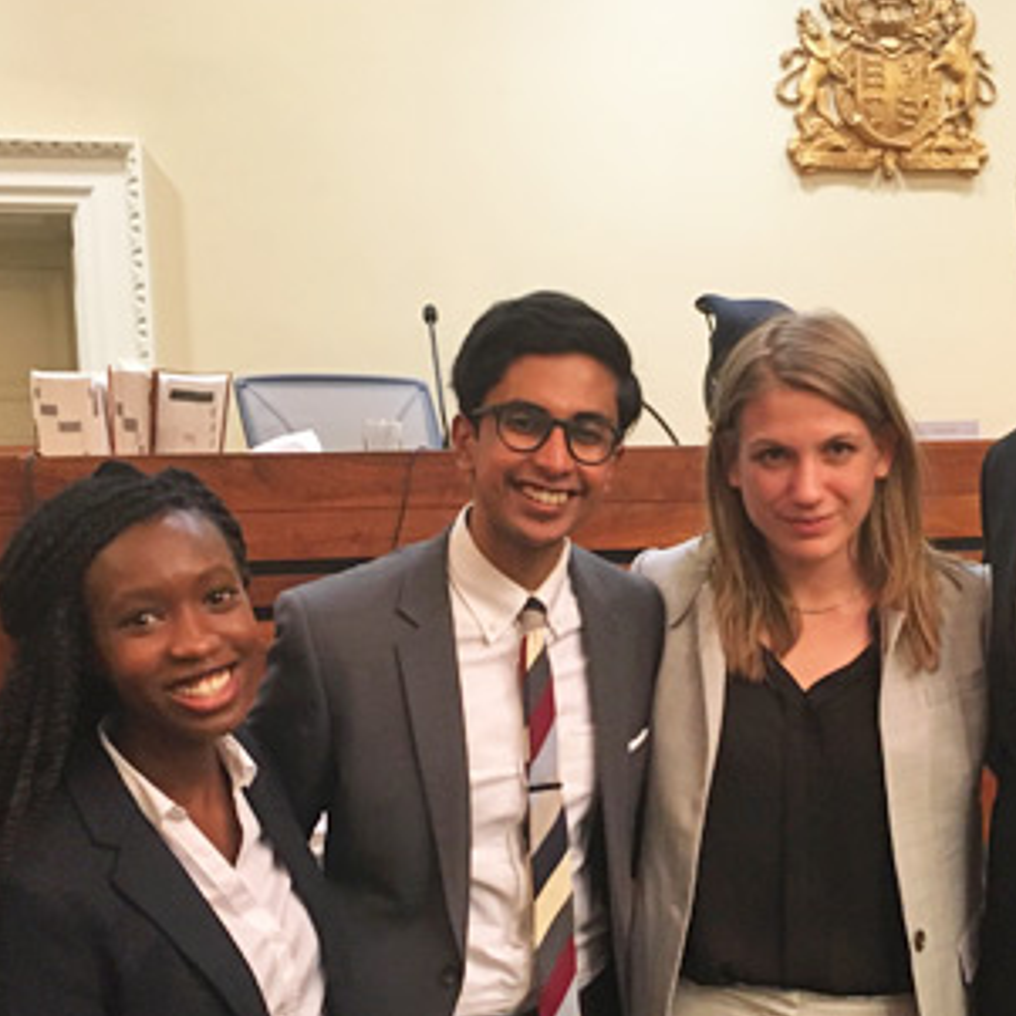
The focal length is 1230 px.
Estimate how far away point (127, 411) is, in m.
2.449
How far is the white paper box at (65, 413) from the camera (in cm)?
238.7
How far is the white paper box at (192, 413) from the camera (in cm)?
247.8
